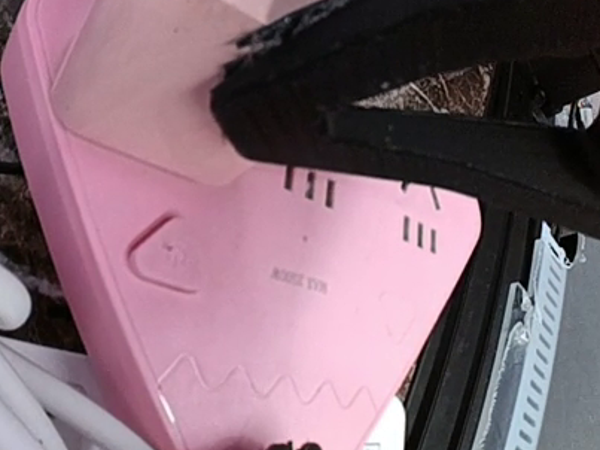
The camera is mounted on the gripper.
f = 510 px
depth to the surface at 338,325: 11.6 cm
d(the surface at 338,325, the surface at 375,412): 2.4 cm
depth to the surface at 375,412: 11.7 cm
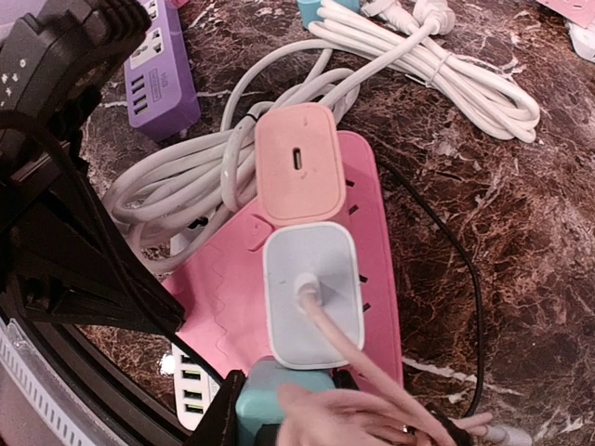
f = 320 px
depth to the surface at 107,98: 27.4 cm
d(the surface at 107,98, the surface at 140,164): 20.7 cm
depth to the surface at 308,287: 8.6 cm
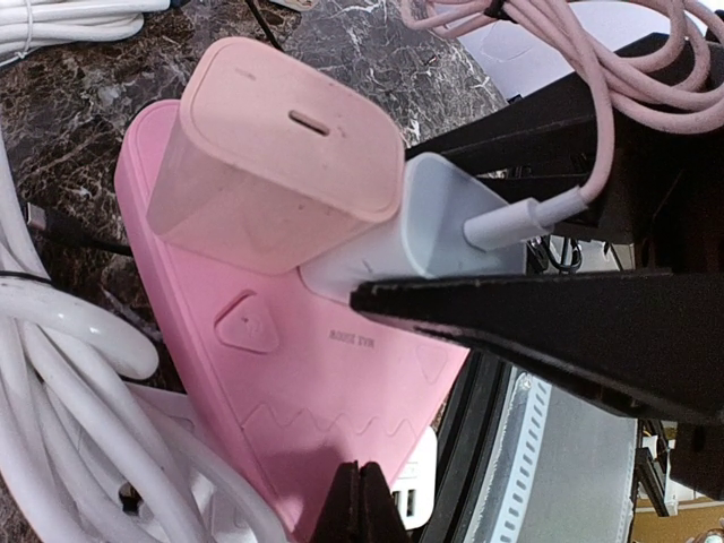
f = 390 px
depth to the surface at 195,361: 8.1 cm
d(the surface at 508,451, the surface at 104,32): 34.6 cm
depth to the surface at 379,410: 11.0 cm
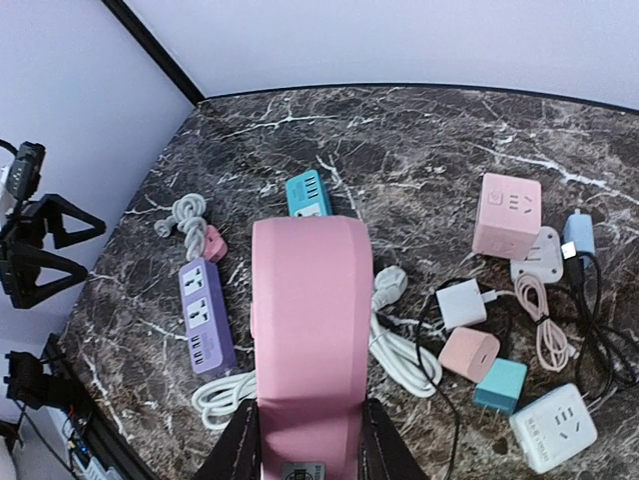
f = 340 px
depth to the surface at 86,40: 56.9 cm
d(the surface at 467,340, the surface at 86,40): 89.5 cm
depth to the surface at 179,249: 55.8 cm
